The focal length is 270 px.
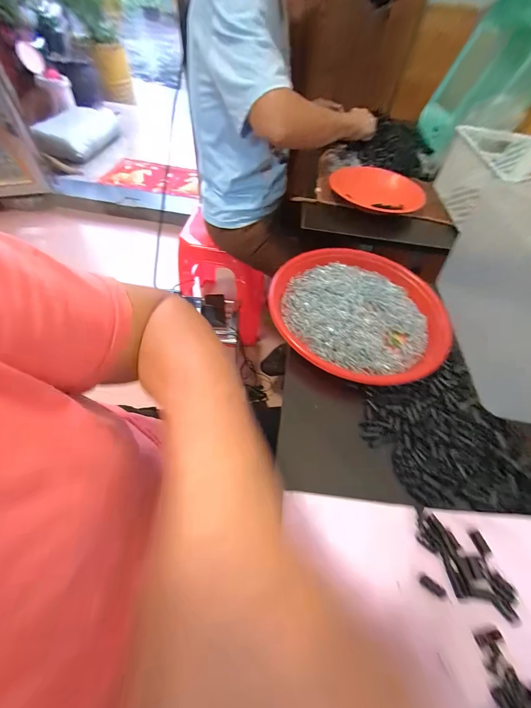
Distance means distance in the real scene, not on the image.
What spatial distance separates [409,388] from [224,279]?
1415 mm

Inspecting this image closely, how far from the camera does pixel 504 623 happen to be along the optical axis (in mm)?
206

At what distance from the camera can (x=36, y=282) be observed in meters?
0.171

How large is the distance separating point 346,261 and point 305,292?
0.350 feet

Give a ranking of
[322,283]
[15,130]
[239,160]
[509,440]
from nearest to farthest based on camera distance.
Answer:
[509,440] < [322,283] < [239,160] < [15,130]

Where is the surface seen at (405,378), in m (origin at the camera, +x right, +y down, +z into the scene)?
(0.160, 0.028, 0.305)

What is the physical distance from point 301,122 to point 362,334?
1.740 feet

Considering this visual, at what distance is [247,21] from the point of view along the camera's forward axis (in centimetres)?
47.1

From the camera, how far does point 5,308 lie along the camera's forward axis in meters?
0.155

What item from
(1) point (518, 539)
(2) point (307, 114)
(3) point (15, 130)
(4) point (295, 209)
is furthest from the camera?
(3) point (15, 130)

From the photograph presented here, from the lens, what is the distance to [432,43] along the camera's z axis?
0.899m

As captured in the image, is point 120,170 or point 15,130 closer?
point 15,130

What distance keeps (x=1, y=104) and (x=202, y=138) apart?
6.423 ft

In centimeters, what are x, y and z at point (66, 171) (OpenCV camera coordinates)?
(-156.1, -142.9, 209.7)

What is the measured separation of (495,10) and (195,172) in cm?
196.8

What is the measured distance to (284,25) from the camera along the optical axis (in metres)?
0.599

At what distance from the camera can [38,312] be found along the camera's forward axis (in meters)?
0.168

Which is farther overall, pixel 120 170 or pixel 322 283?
pixel 120 170

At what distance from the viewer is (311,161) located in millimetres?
764

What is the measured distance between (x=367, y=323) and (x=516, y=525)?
0.238 m

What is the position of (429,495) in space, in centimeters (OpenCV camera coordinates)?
(15.6, 13.5, 25.6)

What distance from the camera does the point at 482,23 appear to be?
29.50 inches
